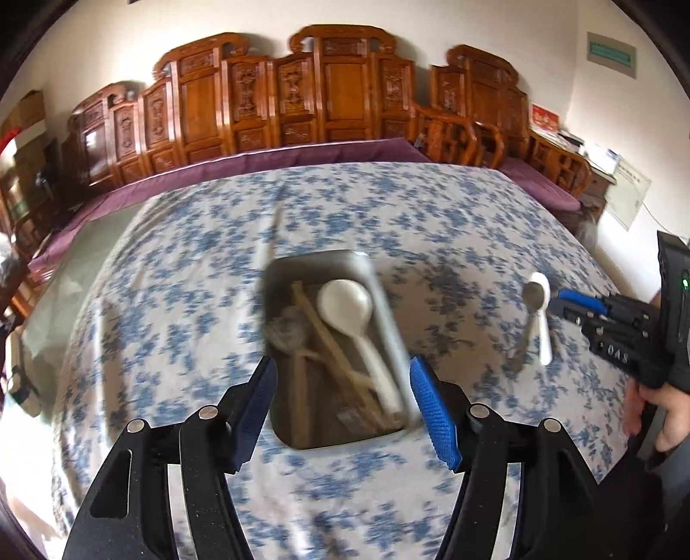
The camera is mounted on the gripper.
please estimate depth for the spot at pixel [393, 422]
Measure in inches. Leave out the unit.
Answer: 8.9
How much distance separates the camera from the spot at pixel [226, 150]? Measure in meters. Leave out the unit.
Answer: 1.044
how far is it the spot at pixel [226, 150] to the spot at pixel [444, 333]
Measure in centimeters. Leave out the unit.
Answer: 125.1
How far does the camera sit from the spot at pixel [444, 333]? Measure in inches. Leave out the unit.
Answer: 11.6
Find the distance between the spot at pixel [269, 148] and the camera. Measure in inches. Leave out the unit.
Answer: 42.0
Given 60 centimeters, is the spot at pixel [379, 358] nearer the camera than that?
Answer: Yes.
